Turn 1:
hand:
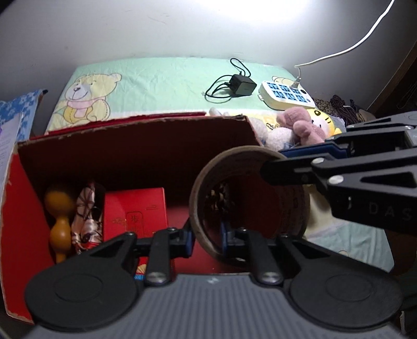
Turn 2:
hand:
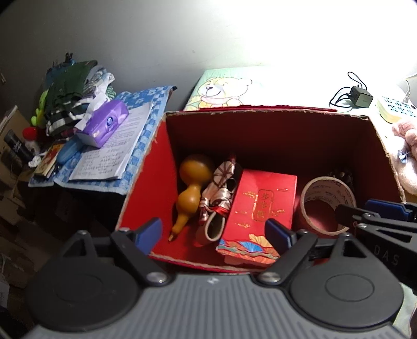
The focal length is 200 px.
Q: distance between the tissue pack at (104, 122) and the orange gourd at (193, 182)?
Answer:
370 millimeters.
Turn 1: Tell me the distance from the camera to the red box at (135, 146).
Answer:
213 millimeters.
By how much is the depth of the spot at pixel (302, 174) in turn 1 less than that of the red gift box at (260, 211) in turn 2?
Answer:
127 millimeters.
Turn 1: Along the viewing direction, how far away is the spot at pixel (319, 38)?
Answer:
560 millimeters.
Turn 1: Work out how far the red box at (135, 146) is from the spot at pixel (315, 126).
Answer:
297 millimeters.
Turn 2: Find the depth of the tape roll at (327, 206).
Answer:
267 millimeters.
